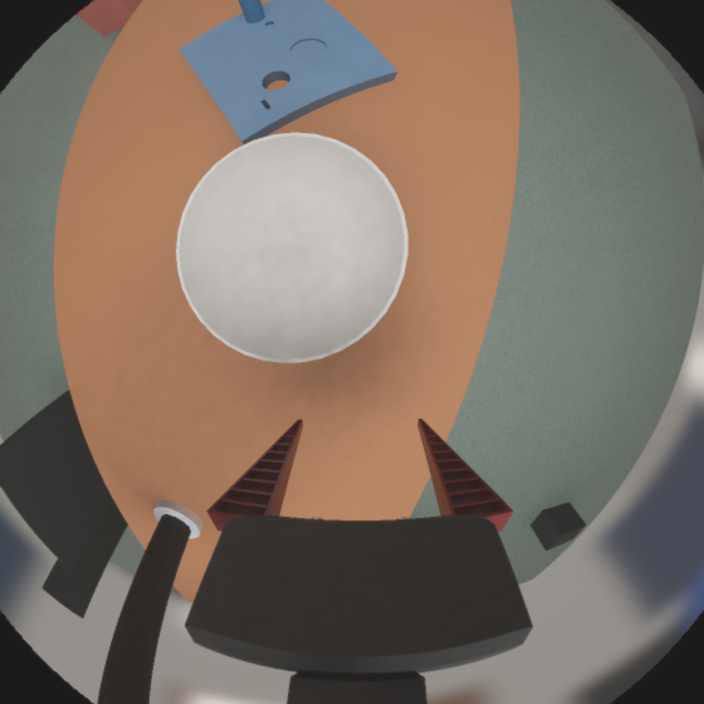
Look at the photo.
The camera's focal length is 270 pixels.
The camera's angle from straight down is 21°.
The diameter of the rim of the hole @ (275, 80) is 2.6cm.
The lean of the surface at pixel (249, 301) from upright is 55°.
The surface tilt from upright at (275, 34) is 90°.
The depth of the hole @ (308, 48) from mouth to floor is 0.3cm.
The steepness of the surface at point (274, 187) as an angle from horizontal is 32°.
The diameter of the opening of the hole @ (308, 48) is 3.5cm.
